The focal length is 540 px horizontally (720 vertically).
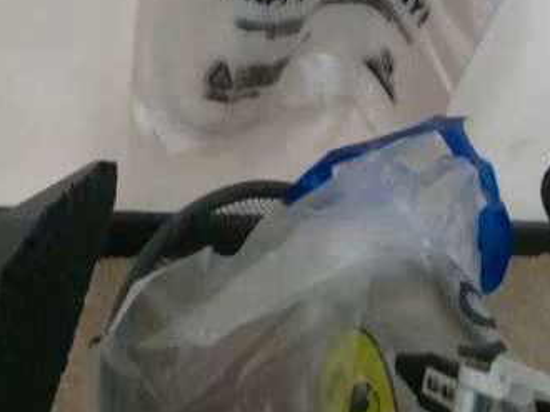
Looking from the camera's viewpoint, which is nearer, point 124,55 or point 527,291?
point 124,55

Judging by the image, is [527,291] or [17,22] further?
[527,291]

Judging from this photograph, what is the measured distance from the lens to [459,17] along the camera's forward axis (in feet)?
1.334

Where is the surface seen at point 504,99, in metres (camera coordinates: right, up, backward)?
(0.257, 0.089, -0.593)

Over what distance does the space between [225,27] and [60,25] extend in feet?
0.439

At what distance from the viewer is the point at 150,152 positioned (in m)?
0.516

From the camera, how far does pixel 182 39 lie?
0.401 m

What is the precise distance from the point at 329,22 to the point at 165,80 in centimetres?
15.3

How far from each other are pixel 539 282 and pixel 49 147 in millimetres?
670

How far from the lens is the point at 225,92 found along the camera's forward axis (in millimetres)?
434

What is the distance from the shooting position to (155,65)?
16.11 inches

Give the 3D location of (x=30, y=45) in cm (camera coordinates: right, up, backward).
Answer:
(-19.4, 9.5, -42.5)

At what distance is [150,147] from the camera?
51.2 centimetres

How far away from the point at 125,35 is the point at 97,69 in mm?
36

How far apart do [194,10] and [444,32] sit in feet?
0.645

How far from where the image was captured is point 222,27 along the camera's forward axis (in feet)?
1.315

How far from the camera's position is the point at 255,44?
414 millimetres

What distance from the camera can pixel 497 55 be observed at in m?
0.552

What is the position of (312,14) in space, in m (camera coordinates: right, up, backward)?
(0.032, 0.120, -0.443)

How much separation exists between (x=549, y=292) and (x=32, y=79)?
0.707 m

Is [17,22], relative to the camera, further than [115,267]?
No
